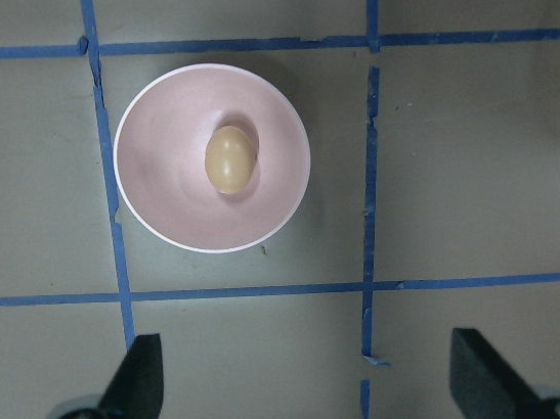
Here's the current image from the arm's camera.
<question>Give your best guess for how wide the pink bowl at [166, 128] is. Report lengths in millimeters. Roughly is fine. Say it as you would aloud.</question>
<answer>one hundred fifty-four millimetres</answer>
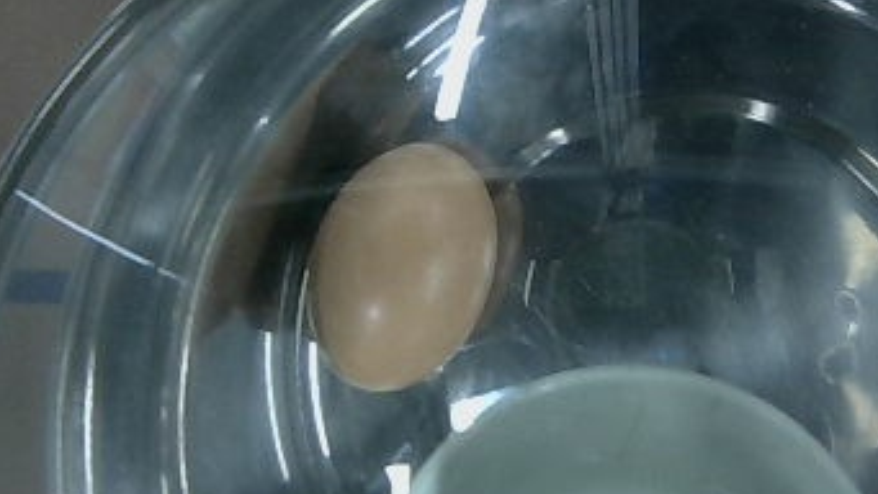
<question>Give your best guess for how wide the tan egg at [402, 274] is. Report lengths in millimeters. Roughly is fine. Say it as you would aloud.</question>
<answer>forty-one millimetres</answer>
